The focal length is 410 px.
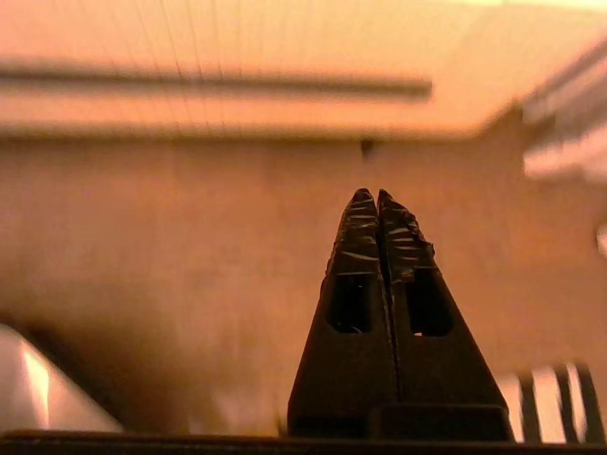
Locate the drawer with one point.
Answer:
[184, 76]

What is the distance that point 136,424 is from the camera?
2.050 feet

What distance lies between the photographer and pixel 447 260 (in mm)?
730

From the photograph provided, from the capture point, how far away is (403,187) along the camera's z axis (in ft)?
2.453

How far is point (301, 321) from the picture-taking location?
68.2 centimetres
